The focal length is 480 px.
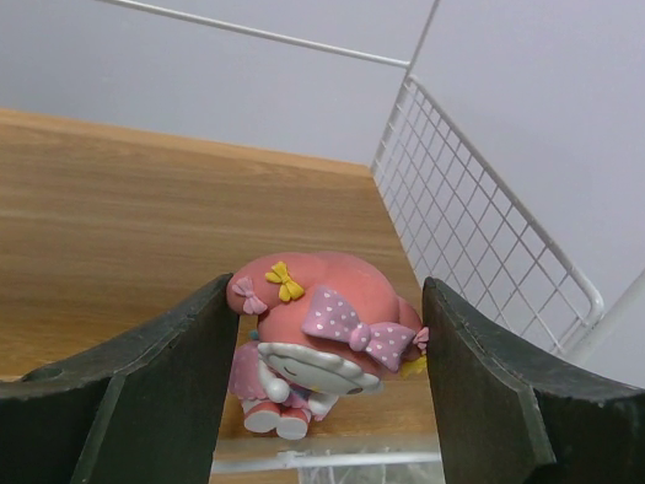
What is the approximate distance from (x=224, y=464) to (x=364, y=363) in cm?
6.4

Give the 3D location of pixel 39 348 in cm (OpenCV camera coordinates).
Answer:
(-9.1, 3.4, 16.0)

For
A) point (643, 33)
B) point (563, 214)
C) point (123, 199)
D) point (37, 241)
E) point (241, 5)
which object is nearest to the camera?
point (37, 241)

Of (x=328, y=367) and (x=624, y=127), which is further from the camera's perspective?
(x=624, y=127)

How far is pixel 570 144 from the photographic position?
0.375m

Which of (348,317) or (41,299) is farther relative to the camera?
(41,299)

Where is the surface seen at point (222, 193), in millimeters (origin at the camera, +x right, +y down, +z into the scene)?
(-51, -25, 252)

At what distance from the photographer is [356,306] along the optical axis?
12.5cm

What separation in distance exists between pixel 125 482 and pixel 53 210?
169 mm

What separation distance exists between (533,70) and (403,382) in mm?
294

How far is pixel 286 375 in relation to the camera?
0.128 meters

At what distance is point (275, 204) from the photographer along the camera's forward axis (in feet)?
0.845

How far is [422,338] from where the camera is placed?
0.124 m

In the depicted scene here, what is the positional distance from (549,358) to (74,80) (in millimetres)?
601

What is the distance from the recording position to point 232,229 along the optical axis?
0.232 metres

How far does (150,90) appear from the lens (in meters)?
0.528

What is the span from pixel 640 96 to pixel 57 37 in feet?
1.848

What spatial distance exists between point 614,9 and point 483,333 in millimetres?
332

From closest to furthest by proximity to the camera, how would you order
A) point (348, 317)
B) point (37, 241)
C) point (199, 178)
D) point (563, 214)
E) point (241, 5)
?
point (348, 317), point (37, 241), point (199, 178), point (563, 214), point (241, 5)

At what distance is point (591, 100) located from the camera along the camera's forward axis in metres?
0.353

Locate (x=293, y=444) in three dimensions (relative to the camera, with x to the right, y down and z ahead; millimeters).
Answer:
(-9, 65, 158)

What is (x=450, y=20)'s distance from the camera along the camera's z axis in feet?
1.327

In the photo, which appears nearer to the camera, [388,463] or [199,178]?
[388,463]
